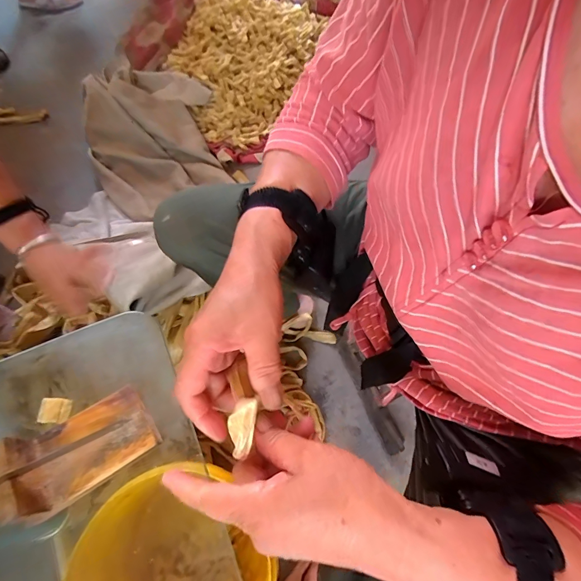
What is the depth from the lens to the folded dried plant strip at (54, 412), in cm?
34.3
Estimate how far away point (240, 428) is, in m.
0.236
